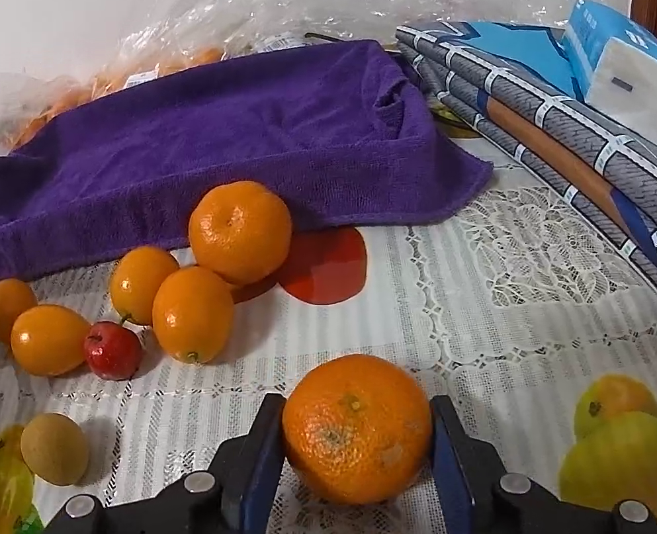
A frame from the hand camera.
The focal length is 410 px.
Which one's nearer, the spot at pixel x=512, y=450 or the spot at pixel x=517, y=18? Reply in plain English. The spot at pixel x=512, y=450, by the look of it.
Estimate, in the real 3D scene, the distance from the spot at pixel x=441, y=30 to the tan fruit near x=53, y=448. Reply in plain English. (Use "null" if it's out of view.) I'd say 34.5 cm.
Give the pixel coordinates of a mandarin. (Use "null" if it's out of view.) x=358, y=427
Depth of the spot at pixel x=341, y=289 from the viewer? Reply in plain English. I'd say 16.7 cm.
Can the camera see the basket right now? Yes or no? No
